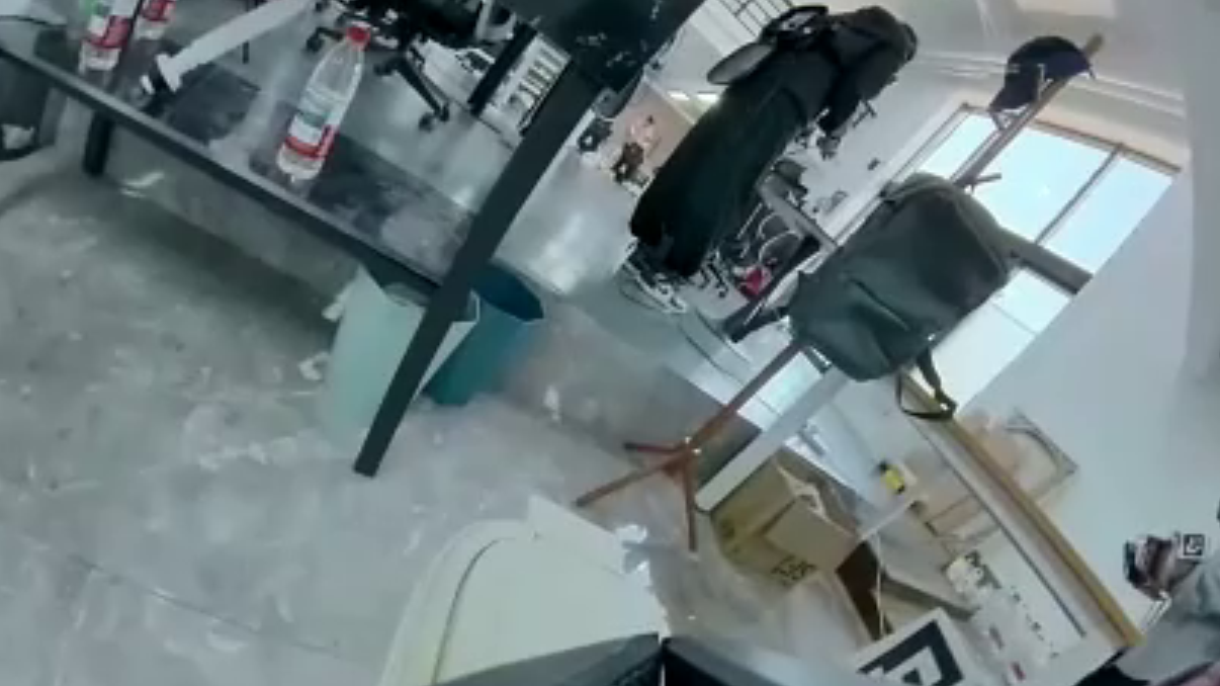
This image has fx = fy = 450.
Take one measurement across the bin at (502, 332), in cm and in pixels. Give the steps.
Physical span ≈ 32.7 cm
Opposite edges: (457, 404), (520, 280)
Apparent span = √((520 − 457)² + (404 − 280)²) = 139 px
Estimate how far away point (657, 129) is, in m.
5.548
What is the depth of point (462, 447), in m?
0.954
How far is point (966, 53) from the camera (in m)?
4.294
